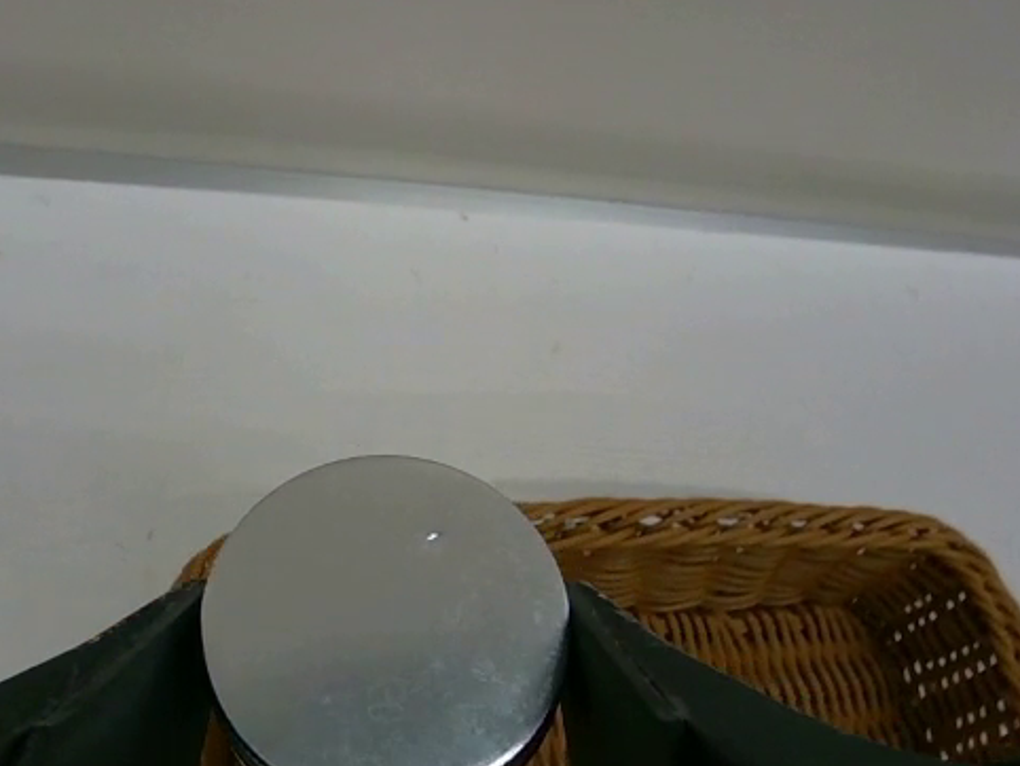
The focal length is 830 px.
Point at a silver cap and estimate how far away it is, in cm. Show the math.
Position in the image: (388, 604)
Endpoints: (201, 612), (562, 660)
Size in pixels = √((562 − 201)² + (660 − 612)²) = 364 px
Real size ≈ 5.6 cm
Depth = focal length × real size / size in pixels = 830 × 5.6 / 364 = 12.8 cm
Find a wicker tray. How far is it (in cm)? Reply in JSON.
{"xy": [866, 618], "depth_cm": 32.9}
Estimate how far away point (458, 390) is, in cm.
35.9
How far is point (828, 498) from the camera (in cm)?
37.2
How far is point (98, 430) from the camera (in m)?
0.320
